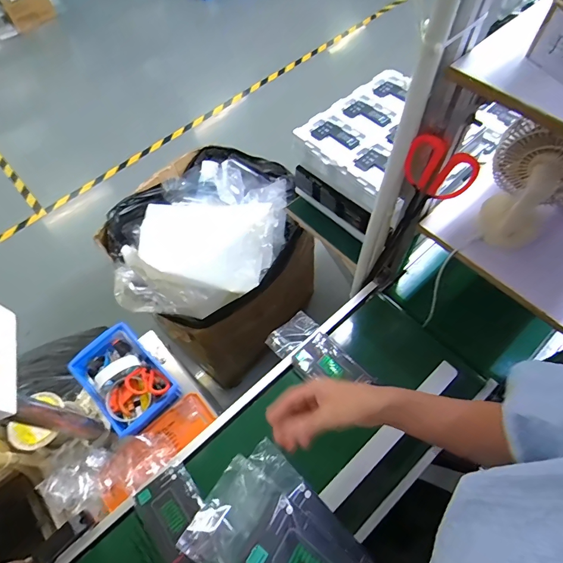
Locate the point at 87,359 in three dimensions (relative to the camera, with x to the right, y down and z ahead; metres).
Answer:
(-0.394, 0.158, 0.772)

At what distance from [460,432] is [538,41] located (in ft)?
1.358

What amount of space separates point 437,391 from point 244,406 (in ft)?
1.141

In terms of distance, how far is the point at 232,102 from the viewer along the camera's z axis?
7.383 feet

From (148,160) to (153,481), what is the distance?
1.878 meters

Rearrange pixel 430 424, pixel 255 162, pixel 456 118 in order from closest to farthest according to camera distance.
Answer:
1. pixel 430 424
2. pixel 456 118
3. pixel 255 162

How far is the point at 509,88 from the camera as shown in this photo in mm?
523

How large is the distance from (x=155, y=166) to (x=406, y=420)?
2.078 meters

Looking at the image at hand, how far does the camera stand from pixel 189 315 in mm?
1046

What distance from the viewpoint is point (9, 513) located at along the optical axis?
0.854m

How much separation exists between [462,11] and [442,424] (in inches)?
17.37

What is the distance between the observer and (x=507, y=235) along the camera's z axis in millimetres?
640

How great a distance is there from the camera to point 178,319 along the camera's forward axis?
3.312 ft

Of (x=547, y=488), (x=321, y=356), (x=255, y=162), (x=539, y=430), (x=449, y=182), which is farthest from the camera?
(x=255, y=162)

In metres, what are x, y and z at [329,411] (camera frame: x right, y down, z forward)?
(0.056, 0.152, 0.445)

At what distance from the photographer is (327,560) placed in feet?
1.292

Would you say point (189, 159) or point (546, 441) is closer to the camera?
point (546, 441)

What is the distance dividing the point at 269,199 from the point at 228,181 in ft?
0.522

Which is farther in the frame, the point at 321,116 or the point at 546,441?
the point at 321,116

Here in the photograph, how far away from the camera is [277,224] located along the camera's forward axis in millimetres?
1225

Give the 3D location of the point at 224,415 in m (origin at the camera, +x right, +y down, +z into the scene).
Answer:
(-0.105, 0.245, 0.692)

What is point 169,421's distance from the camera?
2.492ft

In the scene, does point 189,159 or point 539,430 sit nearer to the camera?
point 539,430
